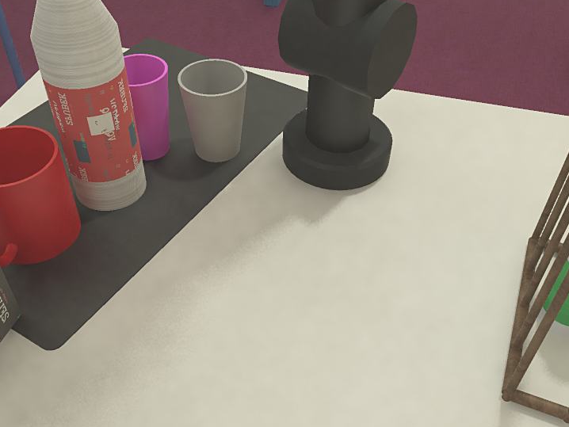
(1) what depth is the point at (13, 274) at
Roughly is fine. Reply in plain English.
Solution: It's 23 in away.
(2) How far does the camera sit from the mug @ (26, 205)? Roughly is fine. Reply in plain English.
Solution: 21 in, roughly.
(3) How much distance separates the camera from the cup @ (214, 110)? Roughly is fine. Reply in plain English.
Solution: Its depth is about 26 in.
(4) Based on this photo, what's the distance between the cup @ (214, 110) and the mug @ (26, 205)? Roughly is fine. Reply in plain English.
Solution: Approximately 8 in.
(5) Tell me the distance from the viewpoint to the point at (220, 81). Roughly is fine. Reply in plain English.
Solution: 28 in or so.
